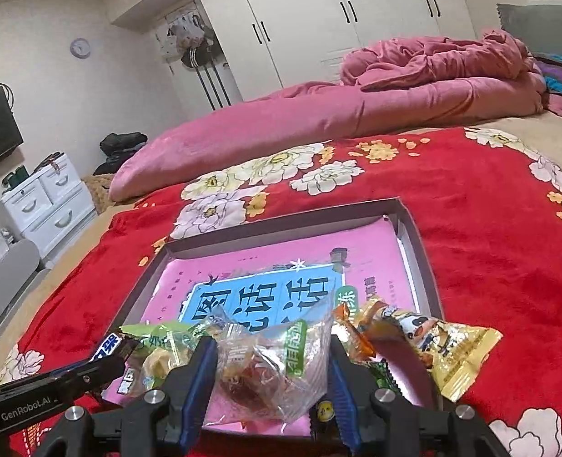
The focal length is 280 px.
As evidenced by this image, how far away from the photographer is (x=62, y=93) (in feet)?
5.15

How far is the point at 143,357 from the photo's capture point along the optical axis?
202 mm

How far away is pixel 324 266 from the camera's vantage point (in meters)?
0.27

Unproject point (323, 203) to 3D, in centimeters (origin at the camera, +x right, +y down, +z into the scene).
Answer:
(5.2, -3.2, 34.6)

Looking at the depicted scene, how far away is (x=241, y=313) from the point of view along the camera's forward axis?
0.25 metres

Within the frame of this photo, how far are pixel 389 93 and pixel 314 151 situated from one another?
0.27 metres

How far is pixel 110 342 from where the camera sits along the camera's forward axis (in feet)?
0.58

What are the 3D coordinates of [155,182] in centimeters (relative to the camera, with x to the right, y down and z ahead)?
(-34.3, -13.7, 71.1)

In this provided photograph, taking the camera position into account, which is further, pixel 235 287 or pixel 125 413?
pixel 235 287

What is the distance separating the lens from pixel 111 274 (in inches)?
15.51

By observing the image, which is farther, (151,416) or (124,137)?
(124,137)

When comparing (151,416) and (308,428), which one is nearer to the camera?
(151,416)

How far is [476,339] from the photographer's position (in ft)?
0.33

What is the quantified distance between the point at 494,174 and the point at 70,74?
2.79 metres

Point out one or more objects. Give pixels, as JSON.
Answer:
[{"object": "clear snack packet", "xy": [273, 367]}]

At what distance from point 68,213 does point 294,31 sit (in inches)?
89.21

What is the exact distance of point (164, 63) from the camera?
281.1 cm

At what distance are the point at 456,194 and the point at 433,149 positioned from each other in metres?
0.14
